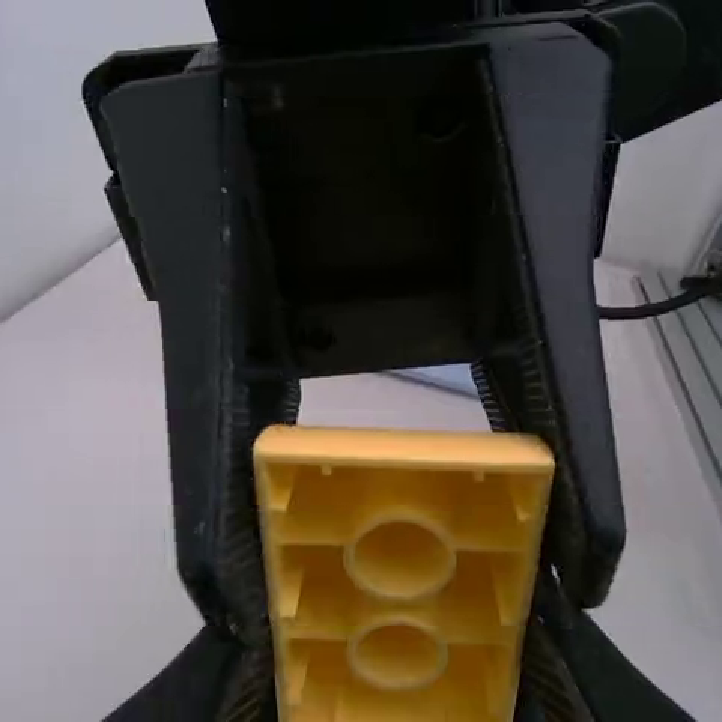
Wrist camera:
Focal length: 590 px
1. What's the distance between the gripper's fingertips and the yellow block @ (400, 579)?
approximately 0.027 m
